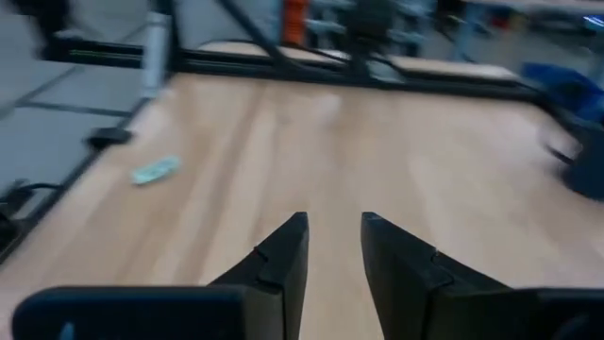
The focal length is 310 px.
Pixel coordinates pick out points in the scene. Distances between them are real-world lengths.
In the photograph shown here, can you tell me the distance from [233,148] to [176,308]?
41.2 cm

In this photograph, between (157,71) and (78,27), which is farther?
(78,27)

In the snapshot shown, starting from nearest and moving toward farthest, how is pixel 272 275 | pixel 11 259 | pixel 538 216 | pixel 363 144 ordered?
1. pixel 272 275
2. pixel 11 259
3. pixel 538 216
4. pixel 363 144

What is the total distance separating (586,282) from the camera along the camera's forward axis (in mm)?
309

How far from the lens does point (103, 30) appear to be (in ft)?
2.192

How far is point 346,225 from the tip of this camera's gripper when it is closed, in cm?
24.2

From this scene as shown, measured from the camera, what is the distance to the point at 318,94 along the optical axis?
575 millimetres

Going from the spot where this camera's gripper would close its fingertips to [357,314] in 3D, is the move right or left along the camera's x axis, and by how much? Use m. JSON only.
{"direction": "right", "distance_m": 0.037}

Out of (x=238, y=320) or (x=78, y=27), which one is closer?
(x=238, y=320)

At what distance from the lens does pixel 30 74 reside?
7.369 ft

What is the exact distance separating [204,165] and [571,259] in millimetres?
443

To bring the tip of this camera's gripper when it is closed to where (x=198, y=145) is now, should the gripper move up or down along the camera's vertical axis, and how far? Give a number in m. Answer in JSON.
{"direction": "up", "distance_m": 0.055}

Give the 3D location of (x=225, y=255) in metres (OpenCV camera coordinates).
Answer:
(-0.079, 0.084, 0.305)

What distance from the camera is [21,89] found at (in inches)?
82.16

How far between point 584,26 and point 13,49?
5.432 metres

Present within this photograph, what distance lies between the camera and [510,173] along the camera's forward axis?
0.435 m

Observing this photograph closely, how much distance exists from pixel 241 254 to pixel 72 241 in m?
0.172

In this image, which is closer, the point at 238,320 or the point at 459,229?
the point at 238,320

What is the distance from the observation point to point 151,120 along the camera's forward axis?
0.477 m

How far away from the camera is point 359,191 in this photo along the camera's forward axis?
38.6 cm

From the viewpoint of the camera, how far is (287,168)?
0.410 meters

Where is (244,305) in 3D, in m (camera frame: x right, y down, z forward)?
(-0.007, 0.015, 0.035)

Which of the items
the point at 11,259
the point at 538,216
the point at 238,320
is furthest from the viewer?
the point at 538,216

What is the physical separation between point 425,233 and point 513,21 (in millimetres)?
4032

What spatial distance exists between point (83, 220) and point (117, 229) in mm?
41

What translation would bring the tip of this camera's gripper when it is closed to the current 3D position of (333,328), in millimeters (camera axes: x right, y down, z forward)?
(15, 116, 151)

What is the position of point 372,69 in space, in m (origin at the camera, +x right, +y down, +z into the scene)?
(0.136, -0.203, 0.606)
